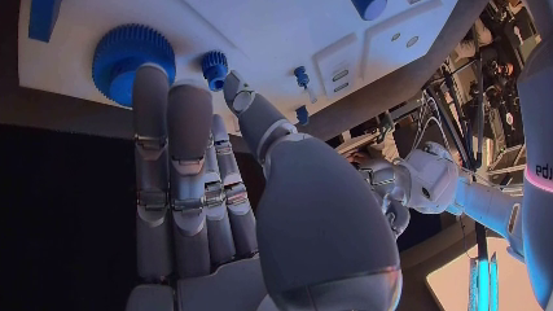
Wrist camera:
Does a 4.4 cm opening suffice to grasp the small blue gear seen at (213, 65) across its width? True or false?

True

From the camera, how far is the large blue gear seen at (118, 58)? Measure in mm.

77 mm

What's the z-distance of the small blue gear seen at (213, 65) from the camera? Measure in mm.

125 mm

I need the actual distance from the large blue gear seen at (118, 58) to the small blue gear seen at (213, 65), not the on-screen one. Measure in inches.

2.7 in

